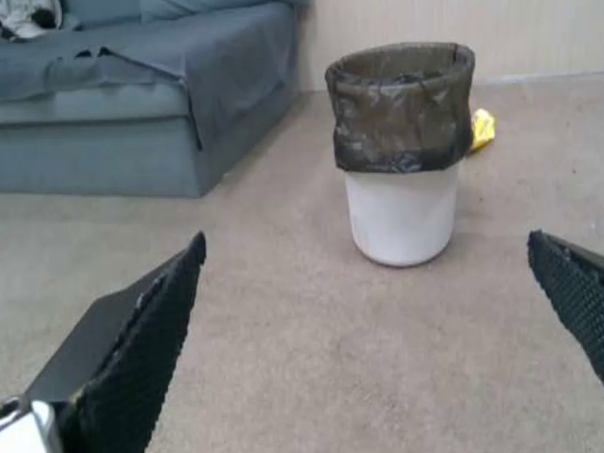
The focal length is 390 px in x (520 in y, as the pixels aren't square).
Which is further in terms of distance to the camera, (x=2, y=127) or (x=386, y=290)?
(x=2, y=127)

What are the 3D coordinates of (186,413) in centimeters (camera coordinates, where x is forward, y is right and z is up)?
(54.9, -15.5, -19.1)

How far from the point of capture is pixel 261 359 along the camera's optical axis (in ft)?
1.987

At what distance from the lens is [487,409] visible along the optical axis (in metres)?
0.470

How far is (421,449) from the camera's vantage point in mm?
450

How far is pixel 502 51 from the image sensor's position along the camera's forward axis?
4.662 feet

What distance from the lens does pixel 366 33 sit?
5.091 feet

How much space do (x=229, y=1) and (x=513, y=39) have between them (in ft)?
3.379

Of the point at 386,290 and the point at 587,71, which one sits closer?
the point at 386,290

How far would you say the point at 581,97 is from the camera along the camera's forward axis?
1.200 m

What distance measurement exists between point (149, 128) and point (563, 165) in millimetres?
994

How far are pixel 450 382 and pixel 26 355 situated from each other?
0.675 meters

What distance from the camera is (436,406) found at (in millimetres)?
486

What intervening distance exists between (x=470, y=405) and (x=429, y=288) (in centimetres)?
20.2

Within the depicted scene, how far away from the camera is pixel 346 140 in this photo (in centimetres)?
65.5

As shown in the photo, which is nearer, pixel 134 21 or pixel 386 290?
pixel 386 290

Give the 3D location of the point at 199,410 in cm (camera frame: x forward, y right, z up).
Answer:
(54.8, -13.9, -18.8)
